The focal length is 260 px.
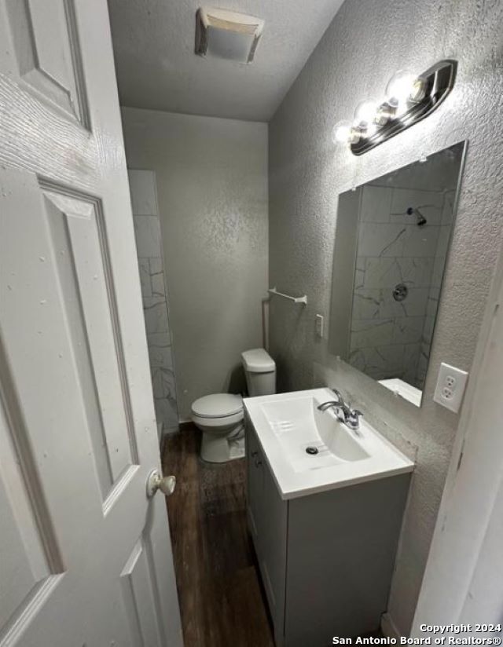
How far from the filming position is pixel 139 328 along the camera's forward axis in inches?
26.3

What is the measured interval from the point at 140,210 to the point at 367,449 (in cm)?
212

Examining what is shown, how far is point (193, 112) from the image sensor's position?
1.96 meters

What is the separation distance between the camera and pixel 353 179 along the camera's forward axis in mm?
1145

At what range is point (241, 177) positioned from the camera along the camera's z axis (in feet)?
7.08

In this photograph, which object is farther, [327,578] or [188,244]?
[188,244]

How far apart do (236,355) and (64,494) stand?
2091mm

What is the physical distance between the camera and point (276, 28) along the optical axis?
47.9 inches

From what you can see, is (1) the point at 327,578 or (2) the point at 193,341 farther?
(2) the point at 193,341

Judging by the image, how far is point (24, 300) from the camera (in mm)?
350

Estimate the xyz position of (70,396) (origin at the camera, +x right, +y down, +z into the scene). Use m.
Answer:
(-0.30, 0.12, 0.43)

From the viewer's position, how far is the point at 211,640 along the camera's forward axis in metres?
1.09

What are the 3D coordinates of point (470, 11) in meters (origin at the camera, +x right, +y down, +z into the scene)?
(0.55, -0.79, 0.65)

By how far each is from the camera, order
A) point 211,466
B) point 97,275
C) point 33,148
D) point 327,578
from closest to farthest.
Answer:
point 33,148 < point 97,275 < point 327,578 < point 211,466

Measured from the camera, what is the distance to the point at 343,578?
988 millimetres

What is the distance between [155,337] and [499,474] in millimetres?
2189

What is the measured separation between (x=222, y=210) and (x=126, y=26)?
3.66ft

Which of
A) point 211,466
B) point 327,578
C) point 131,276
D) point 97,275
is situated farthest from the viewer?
point 211,466

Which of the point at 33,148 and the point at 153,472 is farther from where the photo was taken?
the point at 153,472

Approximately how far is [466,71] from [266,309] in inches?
74.7

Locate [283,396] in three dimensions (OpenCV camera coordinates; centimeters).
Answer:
(17, 39, 137)

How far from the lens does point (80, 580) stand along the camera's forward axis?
452 mm

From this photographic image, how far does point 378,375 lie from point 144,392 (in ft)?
2.97
